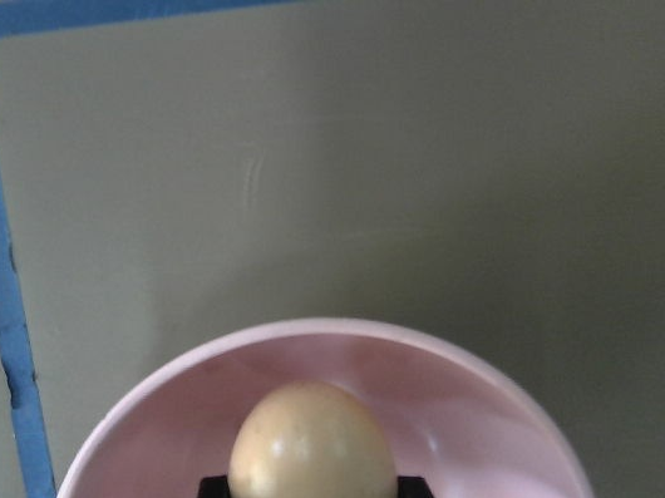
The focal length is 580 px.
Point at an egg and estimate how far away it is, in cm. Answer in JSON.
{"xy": [311, 476], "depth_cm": 13.6}
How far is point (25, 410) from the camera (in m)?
0.188
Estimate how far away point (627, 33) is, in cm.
16.9
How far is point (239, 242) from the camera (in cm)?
17.9
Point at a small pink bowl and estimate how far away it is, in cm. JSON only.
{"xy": [505, 476], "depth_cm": 15.5}
